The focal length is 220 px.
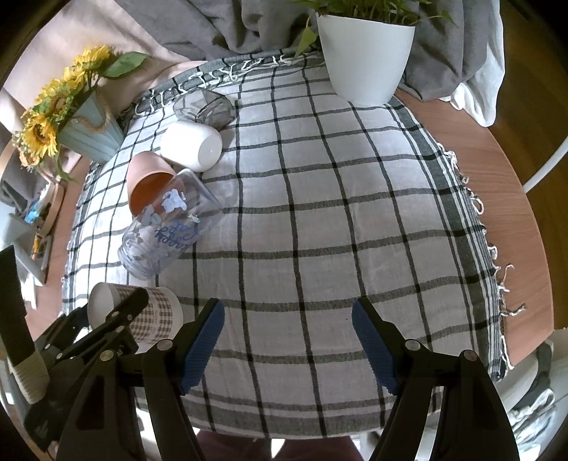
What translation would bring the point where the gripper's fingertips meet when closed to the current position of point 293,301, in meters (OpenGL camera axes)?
(0.005, -0.019, -0.076)

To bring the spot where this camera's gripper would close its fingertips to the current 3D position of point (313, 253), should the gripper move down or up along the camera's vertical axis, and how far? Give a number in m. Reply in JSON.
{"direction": "up", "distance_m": 0.026}

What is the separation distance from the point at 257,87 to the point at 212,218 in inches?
11.44

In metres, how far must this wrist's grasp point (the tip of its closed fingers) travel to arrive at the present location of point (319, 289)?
0.082

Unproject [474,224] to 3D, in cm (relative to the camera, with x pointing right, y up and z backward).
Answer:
(23.0, 2.4, -19.4)

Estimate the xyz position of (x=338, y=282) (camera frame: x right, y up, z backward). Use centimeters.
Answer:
(4.9, -3.8, -20.5)

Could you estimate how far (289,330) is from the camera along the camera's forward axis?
0.644 feet

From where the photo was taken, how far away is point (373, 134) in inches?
10.18

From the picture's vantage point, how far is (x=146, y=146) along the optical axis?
0.334 meters

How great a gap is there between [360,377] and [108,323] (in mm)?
217

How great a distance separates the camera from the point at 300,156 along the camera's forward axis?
10.31 inches

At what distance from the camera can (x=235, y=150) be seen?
0.926ft

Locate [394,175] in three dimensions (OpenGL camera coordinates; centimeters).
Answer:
(13.0, 8.3, -23.3)

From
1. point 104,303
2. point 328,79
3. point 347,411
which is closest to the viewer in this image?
point 104,303

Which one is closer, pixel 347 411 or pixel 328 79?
pixel 347 411

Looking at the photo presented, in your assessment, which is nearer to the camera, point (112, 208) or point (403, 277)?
point (403, 277)

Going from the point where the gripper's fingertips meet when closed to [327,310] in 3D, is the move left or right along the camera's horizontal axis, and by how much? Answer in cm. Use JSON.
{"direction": "right", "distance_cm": 3.7}

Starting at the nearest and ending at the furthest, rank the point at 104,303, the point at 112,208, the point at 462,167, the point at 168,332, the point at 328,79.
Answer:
1. the point at 104,303
2. the point at 168,332
3. the point at 462,167
4. the point at 112,208
5. the point at 328,79

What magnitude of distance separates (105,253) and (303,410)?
0.357m

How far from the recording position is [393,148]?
0.246 meters

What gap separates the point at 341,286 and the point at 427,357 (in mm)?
142

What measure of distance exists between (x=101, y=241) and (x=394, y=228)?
1.435ft

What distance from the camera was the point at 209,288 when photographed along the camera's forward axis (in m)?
0.222

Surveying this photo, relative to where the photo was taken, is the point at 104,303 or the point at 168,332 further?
the point at 168,332

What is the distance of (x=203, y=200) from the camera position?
198mm

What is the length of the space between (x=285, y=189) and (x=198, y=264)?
0.132 m

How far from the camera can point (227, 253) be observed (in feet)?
0.761
